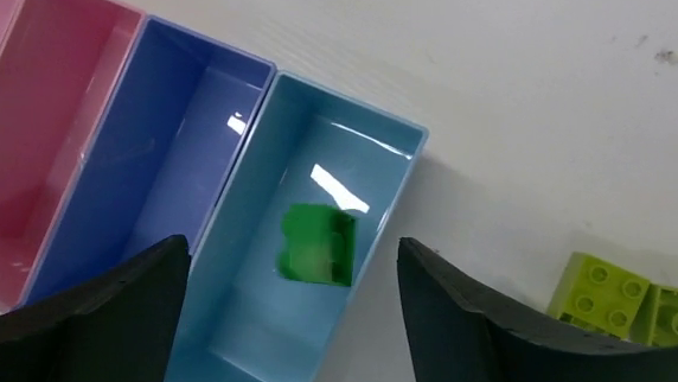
To hold on to the yellow-green lego at (656,324) with a single half-width crop, which side should I cut away, right or left? Left
To set a sponge in the same half of the image as the part of the adjoining pink bin at (70,37), should the robot put it in the left or right half? Left
